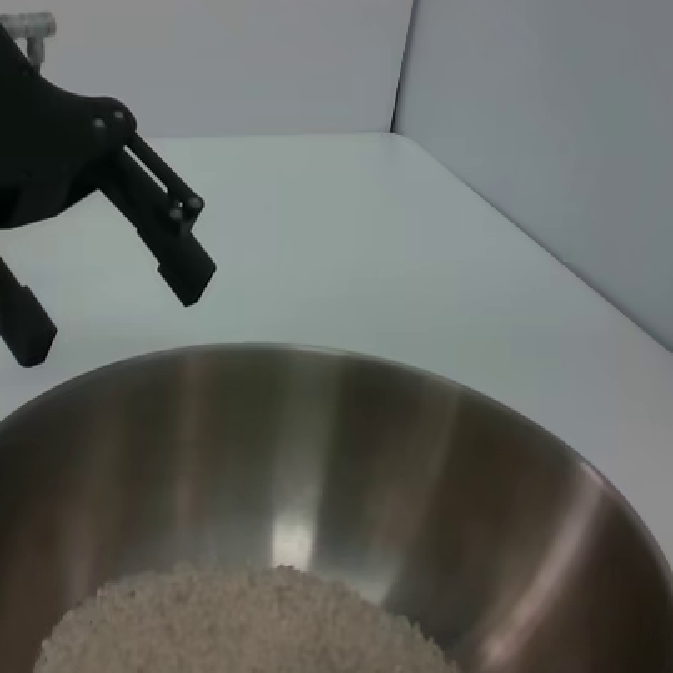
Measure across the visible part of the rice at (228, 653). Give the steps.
Real size ≈ 14.6 cm
Endpoints: (39, 653), (442, 653)
Size in the image = 442 − 39 = 403 px
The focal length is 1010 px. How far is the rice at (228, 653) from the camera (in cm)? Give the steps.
Distance from the camera = focal length × real size ÷ size in the image = 1010 × 14.6 ÷ 403 = 36.6 cm
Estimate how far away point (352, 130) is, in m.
0.872
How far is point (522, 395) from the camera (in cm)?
54.0
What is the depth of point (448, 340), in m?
0.583
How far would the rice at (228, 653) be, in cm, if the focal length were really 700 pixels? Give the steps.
Distance from the camera = focal length × real size ÷ size in the image = 700 × 14.6 ÷ 403 = 25.4 cm
